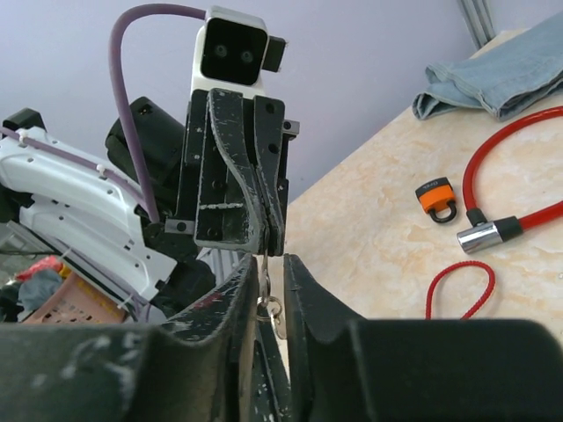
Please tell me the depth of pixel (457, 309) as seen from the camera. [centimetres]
About 34.8 centimeters.
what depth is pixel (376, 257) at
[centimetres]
About 47.6 centimeters.
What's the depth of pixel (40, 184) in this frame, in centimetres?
About 37.5 centimeters.
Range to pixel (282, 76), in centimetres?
About 71.5 centimeters.
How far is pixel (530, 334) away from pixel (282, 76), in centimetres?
About 74.4 centimeters.
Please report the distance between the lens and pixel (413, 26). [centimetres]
About 73.4 centimeters.
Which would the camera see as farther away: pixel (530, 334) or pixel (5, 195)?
Pixel (5, 195).
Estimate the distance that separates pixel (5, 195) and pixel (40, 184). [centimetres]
About 6.0 centimeters.
